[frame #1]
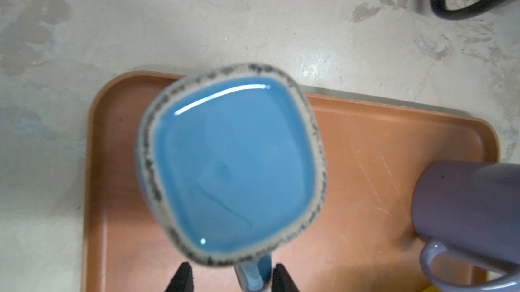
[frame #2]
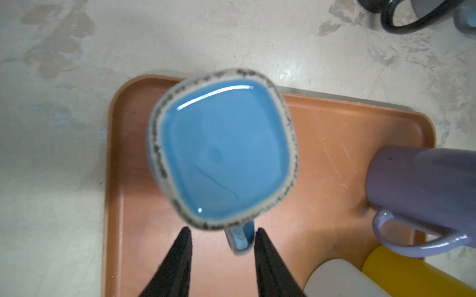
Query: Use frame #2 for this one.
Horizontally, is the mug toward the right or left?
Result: right
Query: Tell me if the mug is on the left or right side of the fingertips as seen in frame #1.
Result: right
